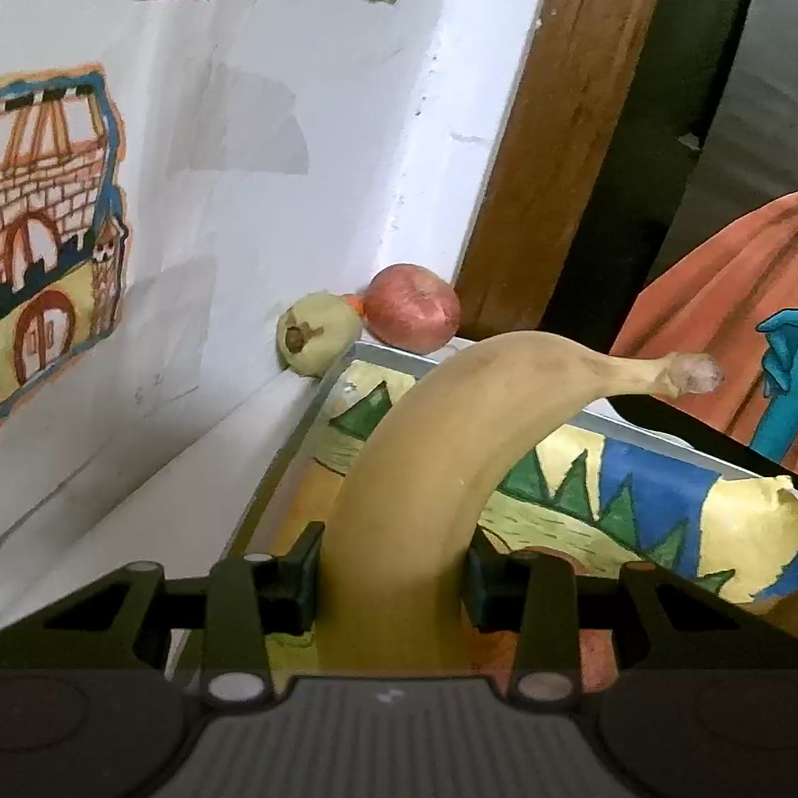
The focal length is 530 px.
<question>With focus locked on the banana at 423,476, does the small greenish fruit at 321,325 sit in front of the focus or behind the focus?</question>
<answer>Behind the focus.</answer>
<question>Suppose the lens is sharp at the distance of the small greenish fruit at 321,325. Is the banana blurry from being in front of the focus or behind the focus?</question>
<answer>In front of the focus.</answer>
